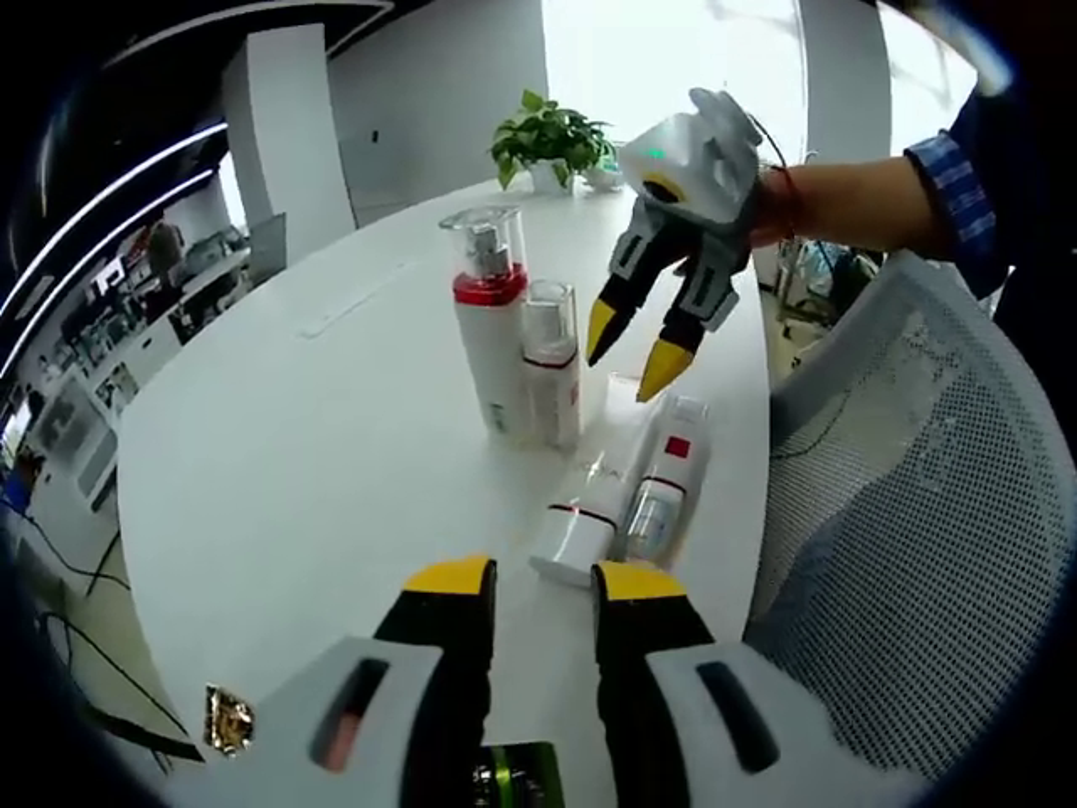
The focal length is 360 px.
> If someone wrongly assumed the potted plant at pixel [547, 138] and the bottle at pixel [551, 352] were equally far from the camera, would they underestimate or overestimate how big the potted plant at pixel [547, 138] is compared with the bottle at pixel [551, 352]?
underestimate
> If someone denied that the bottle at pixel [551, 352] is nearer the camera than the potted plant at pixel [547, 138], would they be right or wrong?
wrong
